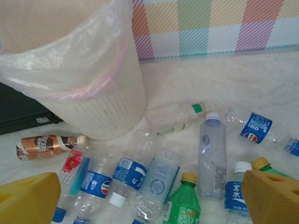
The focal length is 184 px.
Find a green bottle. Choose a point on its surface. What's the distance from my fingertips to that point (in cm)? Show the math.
Where the fingertips would meet: at (150, 181), depth ~ 9.3 cm
Green bottle: at (183, 205), depth ~ 31.3 cm
Ahead = object depth - fingertip depth = 31.3 - 9.3 = 22.0 cm
Right of the fingertips ~ 6.0 cm
Down from the fingertips ~ 12.5 cm
Straight-line distance = sqrt(ahead**2 + right**2 + down**2) = sqrt(22.0**2 + 6.0**2 + 12.5**2) = 26.0 cm
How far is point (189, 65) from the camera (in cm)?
56.9
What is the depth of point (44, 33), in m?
0.420
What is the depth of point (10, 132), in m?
0.551
